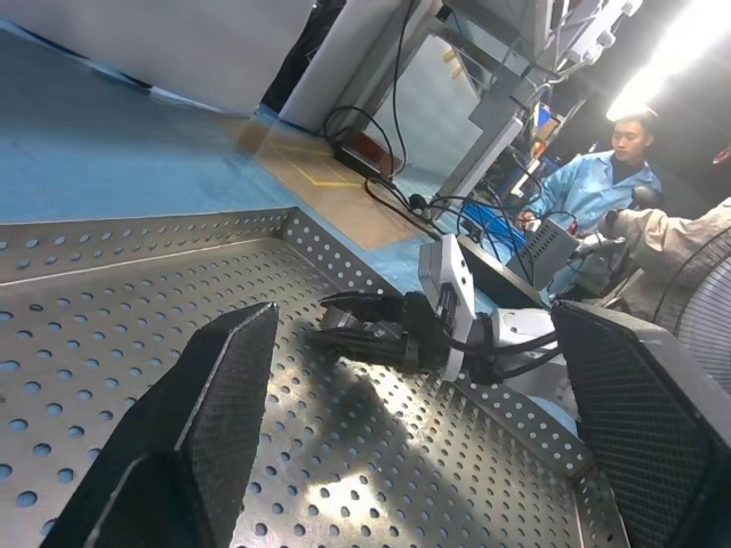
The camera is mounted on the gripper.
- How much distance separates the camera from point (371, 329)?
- Point (371, 329) has a depth from the camera of 0.387 m.
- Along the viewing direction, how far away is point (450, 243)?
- Measured from the camera, point (450, 243) is 0.326 m away.
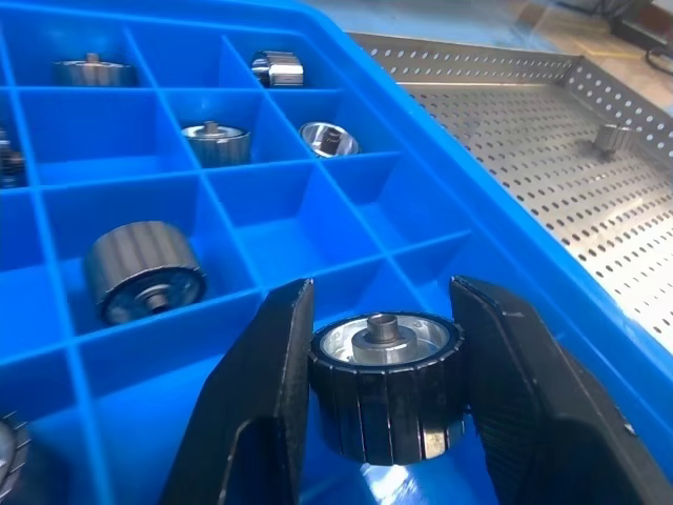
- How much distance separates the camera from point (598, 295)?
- Point (598, 295) has a depth from the camera of 0.133 m.
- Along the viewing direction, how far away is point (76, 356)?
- Measured from the camera, point (76, 356) is 0.095 m away.
